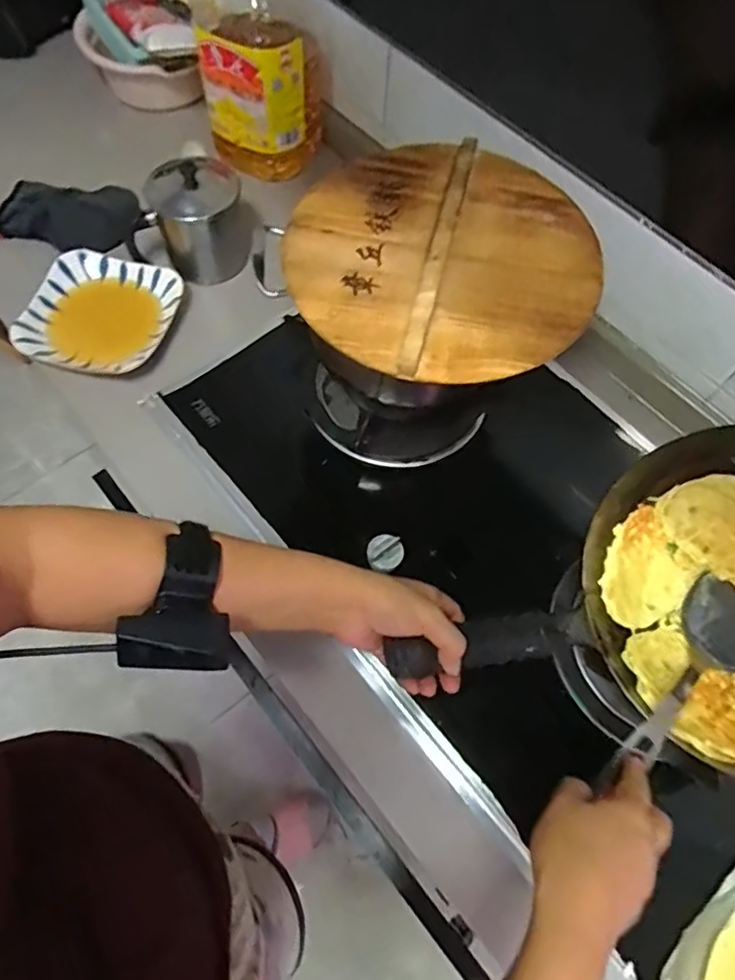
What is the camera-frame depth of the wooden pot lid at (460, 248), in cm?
57.9
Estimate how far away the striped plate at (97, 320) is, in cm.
79.4
